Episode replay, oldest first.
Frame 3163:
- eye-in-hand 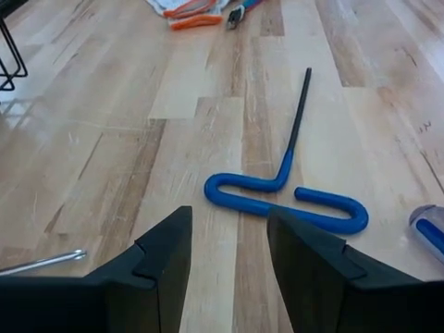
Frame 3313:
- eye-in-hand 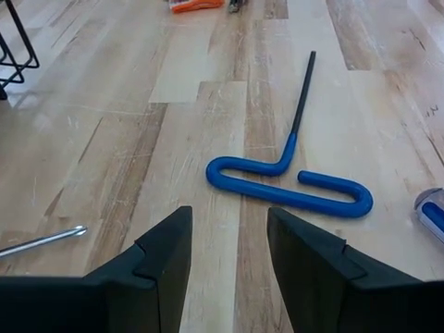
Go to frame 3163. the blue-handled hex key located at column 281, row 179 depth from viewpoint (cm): 20.7
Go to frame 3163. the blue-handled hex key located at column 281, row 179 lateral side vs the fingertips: right
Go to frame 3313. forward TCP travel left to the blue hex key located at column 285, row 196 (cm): 7.2
